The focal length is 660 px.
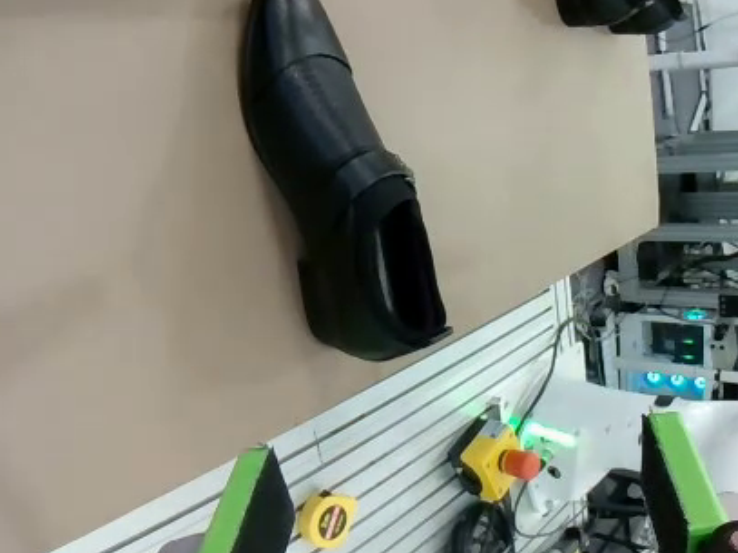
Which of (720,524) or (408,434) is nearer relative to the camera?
(720,524)

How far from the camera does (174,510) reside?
563 mm

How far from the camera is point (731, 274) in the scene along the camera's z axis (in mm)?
2492

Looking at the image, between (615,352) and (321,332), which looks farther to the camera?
(615,352)

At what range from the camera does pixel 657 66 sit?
7.435ft

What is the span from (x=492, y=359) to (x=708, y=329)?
2.071 metres

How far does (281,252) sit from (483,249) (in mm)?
236

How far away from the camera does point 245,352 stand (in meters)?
0.446

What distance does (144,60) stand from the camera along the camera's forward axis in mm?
376

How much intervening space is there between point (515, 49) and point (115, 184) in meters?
0.443

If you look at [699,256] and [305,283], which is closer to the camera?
[305,283]

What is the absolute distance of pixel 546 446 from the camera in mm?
891

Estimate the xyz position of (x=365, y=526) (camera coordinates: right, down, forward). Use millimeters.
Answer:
(-9, 290, 733)

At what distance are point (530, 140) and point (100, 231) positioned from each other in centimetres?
46.1

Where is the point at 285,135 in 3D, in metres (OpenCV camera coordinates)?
(-0.054, -0.089, 0.413)

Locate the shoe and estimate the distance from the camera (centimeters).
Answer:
(339, 178), 40.2 centimeters

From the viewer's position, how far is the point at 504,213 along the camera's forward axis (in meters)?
0.645

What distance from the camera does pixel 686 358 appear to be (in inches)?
103.47
